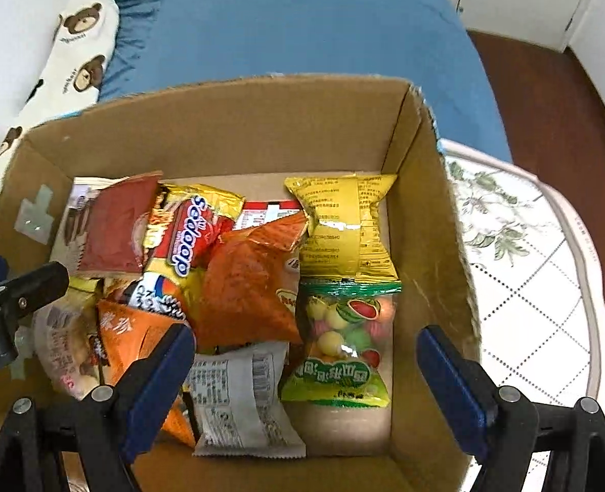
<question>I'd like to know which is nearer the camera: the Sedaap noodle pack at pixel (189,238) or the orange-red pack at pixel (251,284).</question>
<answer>Looks like the orange-red pack.</answer>
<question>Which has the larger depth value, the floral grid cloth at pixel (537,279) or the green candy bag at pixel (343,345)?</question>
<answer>The floral grid cloth is deeper.</answer>
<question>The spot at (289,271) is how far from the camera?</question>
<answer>Approximately 205 millimetres.</answer>
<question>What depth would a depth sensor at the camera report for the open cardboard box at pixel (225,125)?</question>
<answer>216 millimetres.</answer>
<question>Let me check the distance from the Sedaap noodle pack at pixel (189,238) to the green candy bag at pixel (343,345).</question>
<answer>Straight line: 135 millimetres.</answer>
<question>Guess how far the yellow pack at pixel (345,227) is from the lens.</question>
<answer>Estimated at 209 millimetres.</answer>
